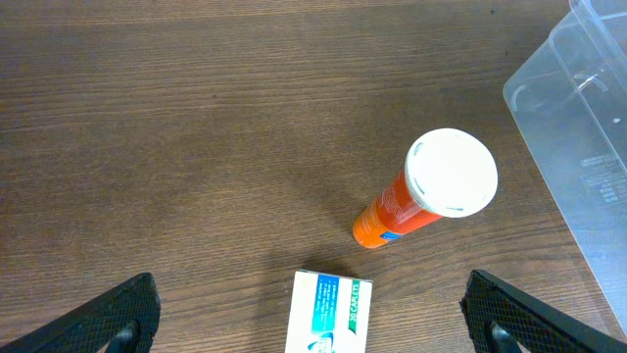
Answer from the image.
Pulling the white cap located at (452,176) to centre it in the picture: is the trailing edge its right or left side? right
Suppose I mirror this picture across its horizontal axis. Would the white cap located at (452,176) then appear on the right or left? right
